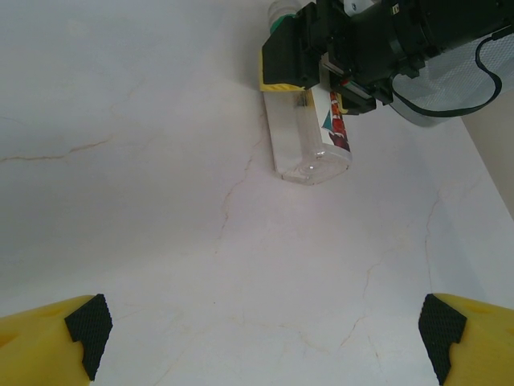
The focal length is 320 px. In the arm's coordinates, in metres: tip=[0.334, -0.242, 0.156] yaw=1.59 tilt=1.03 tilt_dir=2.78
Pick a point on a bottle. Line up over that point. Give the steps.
Bottle: pixel (307, 129)
Going straight down, the gripper lands at: (149, 332)
Error right in the picture ~ 0.089 m
Error up in the picture ~ 0.150 m
Picture right, in the arm's axes = (cos(yaw), sin(yaw)) = (cos(1.59), sin(1.59)) = (-0.019, 1.000)
Picture up, in the arm's axes = (-sin(yaw), cos(yaw)) = (-1.000, -0.019)
Move = error right * picture right + error up * picture up = 0.089 * (-0.019, 1.000) + 0.150 * (-1.000, -0.019) = (-0.152, 0.086) m
New position = tip + move = (0.334, -0.242) + (-0.152, 0.086) = (0.182, -0.156) m
Distance to move = sqrt((-0.152)**2 + 0.086**2) = 0.175 m
Lined up before moving (within 0.02 m)? 0.175 >= 0.02, so no
